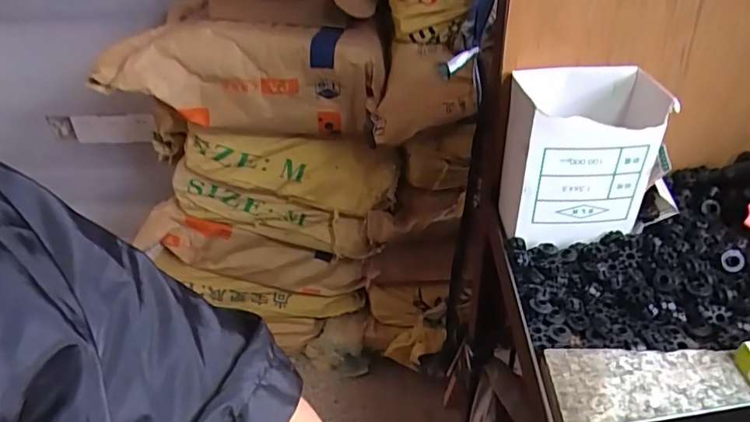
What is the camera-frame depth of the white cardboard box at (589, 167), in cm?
48.2
